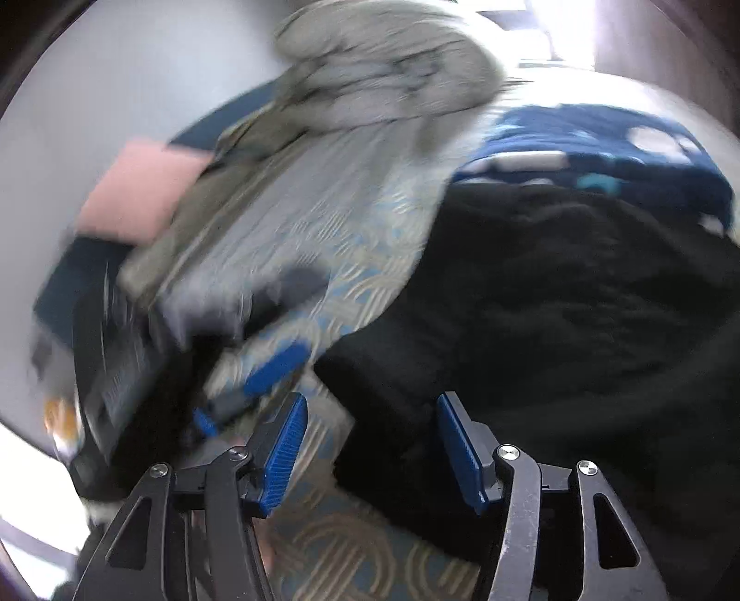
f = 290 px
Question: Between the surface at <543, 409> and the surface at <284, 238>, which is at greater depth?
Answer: The surface at <284, 238>

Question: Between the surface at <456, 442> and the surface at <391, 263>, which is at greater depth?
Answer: The surface at <391, 263>

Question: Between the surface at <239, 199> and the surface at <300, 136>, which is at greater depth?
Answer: The surface at <300, 136>

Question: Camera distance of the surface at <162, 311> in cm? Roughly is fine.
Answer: 8 centimeters

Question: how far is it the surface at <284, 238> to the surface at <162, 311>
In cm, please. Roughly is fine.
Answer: 29 centimeters

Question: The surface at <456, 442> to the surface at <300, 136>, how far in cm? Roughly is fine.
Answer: 93 centimeters

